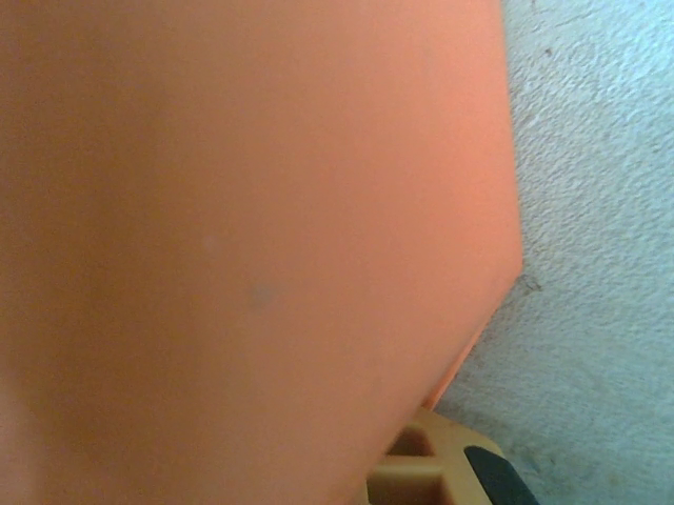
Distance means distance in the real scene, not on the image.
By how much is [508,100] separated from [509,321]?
0.035 m

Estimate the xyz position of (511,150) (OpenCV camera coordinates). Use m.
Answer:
(0.027, -0.015, 0.063)

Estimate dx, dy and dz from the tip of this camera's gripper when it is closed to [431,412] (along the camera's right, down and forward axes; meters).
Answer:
(0.017, -0.004, -0.019)

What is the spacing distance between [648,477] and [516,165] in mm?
48

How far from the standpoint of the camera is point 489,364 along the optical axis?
0.232 ft

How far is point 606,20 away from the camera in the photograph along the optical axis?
54mm

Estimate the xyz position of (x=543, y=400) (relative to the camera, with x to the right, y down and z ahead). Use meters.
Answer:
(0.033, 0.024, 0.066)

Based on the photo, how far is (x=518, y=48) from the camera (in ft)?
0.199

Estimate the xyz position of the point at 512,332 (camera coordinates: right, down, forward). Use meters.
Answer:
(0.029, 0.014, 0.067)

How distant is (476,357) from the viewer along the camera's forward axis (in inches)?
2.84

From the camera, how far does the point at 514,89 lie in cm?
6.2

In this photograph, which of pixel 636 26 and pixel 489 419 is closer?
pixel 636 26

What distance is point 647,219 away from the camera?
0.054 m

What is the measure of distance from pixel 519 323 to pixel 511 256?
0.037 ft

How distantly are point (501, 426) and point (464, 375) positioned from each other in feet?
0.033

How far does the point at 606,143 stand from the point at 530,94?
0.013 m

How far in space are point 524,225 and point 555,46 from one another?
0.026 m

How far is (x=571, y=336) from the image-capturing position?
0.202ft

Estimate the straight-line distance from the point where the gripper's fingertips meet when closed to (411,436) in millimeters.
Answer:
26

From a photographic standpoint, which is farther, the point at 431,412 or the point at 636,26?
the point at 431,412

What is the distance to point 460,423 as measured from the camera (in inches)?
2.99

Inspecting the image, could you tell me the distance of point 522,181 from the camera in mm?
63
